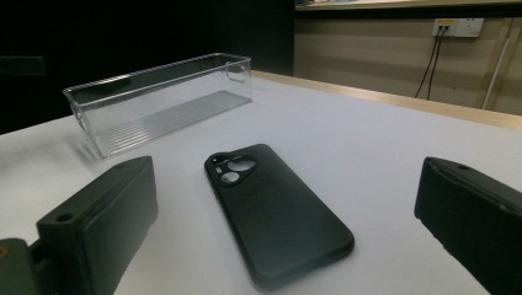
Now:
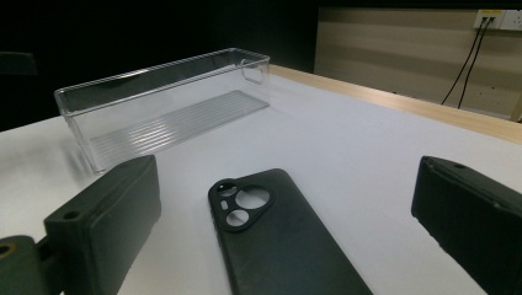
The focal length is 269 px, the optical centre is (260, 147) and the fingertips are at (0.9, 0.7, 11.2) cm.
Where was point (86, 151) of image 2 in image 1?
[95, 141]
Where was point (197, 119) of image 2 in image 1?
[190, 113]
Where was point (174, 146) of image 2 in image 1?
[170, 136]
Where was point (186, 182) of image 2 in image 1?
[184, 160]
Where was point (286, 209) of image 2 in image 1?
[270, 169]
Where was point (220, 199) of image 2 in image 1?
[215, 166]
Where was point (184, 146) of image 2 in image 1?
[179, 136]
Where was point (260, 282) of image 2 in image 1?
[253, 224]
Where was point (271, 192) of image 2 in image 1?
[256, 160]
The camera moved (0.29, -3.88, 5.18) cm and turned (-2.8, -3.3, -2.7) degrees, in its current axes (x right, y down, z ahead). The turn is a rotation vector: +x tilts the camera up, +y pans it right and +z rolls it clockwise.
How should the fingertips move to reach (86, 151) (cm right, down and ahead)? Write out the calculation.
Same point in image 1: (95, 141)
Lens distortion: small
Without the rotation = (95, 141) rotated by (2.8, 3.3, 2.7) degrees = (116, 121)
Shift in x = 116 − 86 = 30 px
Pixels from centre = 116 − 260 = -144 px
Depth = (focal length × move right − pixels from centre × move ahead) / shift = (269 × 0.29 − (-144) × 5.18) / 30 = (78.01 − (-745.92)) / 30 = 823.93 / 30 = 27.5 cm
Right of the camera ≈ -18.0 cm
Down from the camera ≈ 0.5 cm
Offset = (right, down, depth) − fingertips = (-18.0, 0.5, 27.5) − (0.9, 0.7, 11.2) = (-18.9, -0.2, 16.3) cm
Between the fingers? no
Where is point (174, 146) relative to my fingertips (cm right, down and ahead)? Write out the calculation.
Same point in image 1: (170, 136)
Lens distortion: small
Without the rotation = (170, 136) rotated by (2.8, 3.3, 2.7) degrees = (188, 119)
Shift in y = 119 − 146 = -27 px
Pixels from centre = 119 − 147 = -28 px
Depth = (focal length × move down − pixels from centre × move ahead) / shift = (269 × (-3.88) − (-28) × 5.18) / (-27) = (-1043.72 − (-145.04)) / (-27) = -898.68 / (-27) = 33.3 cm
Right of the camera ≈ -10.8 cm
Down from the camera ≈ 0.0 cm
Offset = (right, down, depth) − fingertips = (-10.8, 0.0, 33.3) − (0.9, 0.7, 11.2) = (-11.7, -0.7, 22.1) cm
Between the fingers? no
